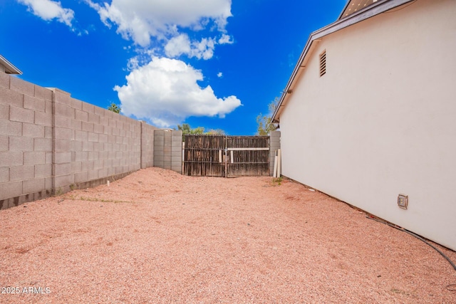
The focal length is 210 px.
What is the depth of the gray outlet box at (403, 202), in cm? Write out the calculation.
Endpoints: (403, 194), (403, 209)
True span ≈ 21.7 cm
Apparent span = 209 - 194 = 15 px
Distance from the camera = focal length × true span / apparent span = 210 × 21.7 / 15 = 303.8 cm
